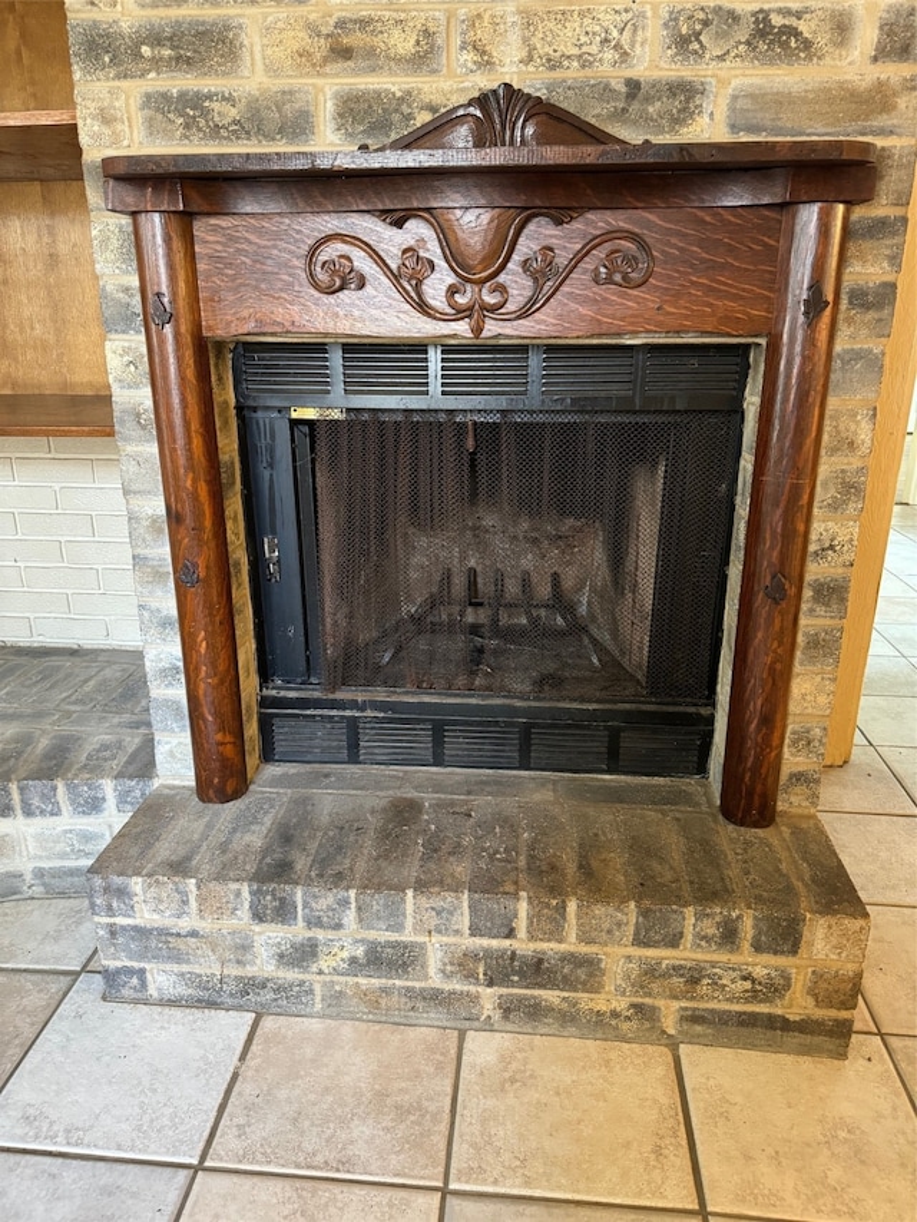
width across the wooden fireplace mantel - 1.05 meters
the raised brick hearth step at pixel (486,908) real-world length - 1.14 meters
true length of the carved floral ornament - 0.48 meters
